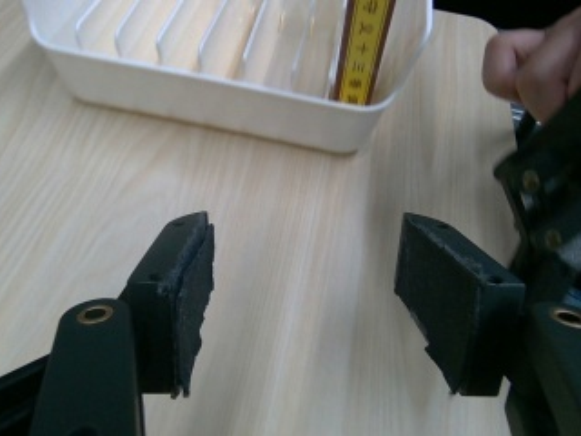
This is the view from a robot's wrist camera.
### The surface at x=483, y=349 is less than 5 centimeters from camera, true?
no

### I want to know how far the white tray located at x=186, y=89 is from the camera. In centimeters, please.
23.9 centimeters

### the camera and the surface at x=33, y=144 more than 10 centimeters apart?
yes

